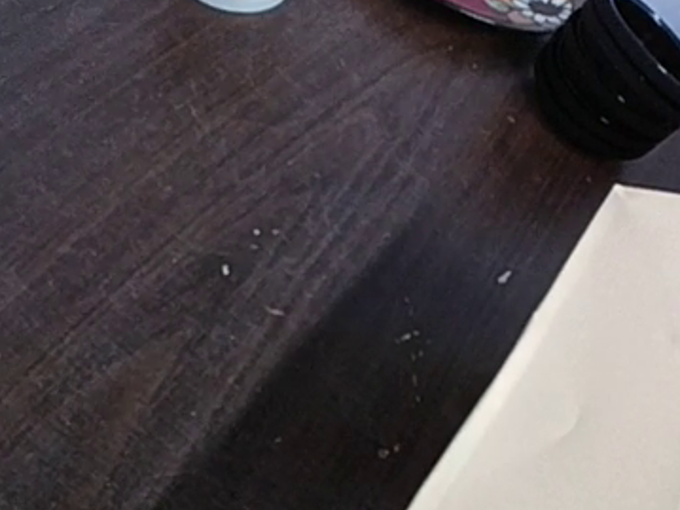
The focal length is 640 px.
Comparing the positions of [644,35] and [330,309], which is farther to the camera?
[644,35]

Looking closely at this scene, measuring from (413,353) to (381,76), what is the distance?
0.151 meters

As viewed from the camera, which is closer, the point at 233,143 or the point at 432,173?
the point at 233,143

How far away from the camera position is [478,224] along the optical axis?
0.292 m

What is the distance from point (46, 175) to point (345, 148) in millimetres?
131

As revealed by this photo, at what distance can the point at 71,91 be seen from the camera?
0.260 meters

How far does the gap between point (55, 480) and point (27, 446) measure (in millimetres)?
15

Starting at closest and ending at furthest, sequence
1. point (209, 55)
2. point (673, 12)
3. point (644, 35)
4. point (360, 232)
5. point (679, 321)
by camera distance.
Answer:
point (679, 321)
point (360, 232)
point (209, 55)
point (644, 35)
point (673, 12)

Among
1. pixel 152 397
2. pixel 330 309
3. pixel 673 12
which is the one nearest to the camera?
pixel 152 397

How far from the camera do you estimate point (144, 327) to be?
219 millimetres

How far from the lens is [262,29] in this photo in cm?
31.4

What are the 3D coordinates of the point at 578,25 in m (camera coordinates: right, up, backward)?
(0.126, 0.129, -0.318)

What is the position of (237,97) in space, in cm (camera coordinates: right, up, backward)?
(-4.7, 7.2, -28.6)

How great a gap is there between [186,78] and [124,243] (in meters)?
0.092

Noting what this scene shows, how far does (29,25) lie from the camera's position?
27.2 cm

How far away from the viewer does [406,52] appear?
1.115 ft

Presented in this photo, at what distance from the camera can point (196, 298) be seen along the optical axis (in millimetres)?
231

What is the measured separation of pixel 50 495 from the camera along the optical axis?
18.0 cm

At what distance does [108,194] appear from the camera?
0.241 m

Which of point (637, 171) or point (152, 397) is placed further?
point (637, 171)

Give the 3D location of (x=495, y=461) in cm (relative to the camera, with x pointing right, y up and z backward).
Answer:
(3.7, -4.9, -14.3)

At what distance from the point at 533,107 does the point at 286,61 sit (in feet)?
0.476

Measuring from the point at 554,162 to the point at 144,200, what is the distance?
0.215 m
